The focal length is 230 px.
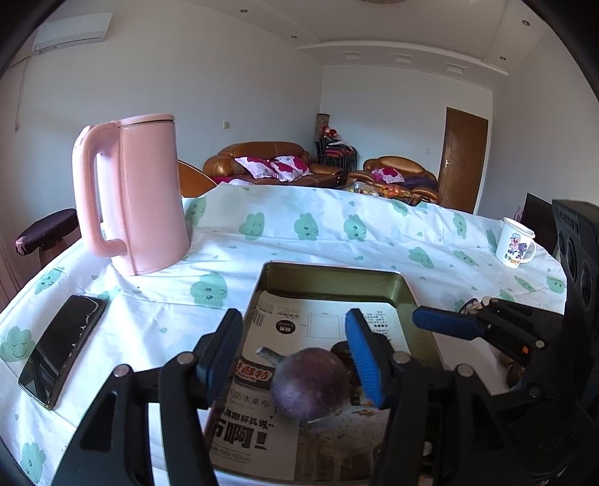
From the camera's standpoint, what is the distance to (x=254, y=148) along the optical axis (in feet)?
9.036

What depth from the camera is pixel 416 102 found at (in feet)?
10.254

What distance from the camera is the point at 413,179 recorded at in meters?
3.197

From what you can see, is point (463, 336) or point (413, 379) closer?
point (413, 379)

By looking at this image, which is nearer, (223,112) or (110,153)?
(110,153)

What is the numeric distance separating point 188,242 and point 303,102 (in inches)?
171.41

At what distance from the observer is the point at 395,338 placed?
7.96 inches

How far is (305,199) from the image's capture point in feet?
1.444

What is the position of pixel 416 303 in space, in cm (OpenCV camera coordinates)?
(11.3, 4.4, 18.6)

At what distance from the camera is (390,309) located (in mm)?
237

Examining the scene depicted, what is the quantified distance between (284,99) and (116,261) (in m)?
3.932

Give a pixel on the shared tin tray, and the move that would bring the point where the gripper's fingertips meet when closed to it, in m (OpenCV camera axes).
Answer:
(404, 288), offset (0.116, -0.001, 0.086)

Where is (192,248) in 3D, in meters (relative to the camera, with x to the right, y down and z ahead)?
(-0.161, -0.013, 0.346)

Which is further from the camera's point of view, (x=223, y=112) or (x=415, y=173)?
(x=415, y=173)

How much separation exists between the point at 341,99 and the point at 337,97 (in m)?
0.109

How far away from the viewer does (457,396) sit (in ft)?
0.162

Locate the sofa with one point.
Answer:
[261,160]

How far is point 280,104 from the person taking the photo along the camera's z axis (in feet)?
10.383

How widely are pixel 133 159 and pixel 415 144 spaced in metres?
4.574
